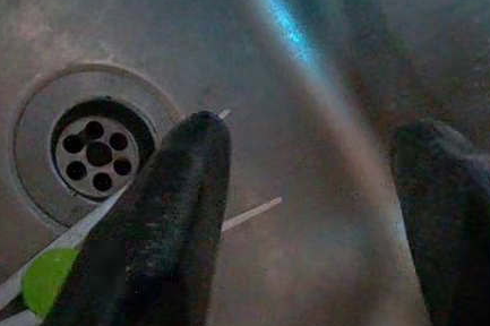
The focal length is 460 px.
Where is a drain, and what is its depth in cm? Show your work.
Position in the image: (87, 129)
Edge pixels: (27, 192), (140, 80)
Apparent size = √((140 − 27)² + (192 − 80)²) = 159 px
True size ≈ 7.3 cm
Depth = focal length × true size / apparent size = 460 × 7.3 / 159 = 21.1 cm
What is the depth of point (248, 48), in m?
0.279
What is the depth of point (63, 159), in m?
0.203
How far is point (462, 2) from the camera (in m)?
0.226
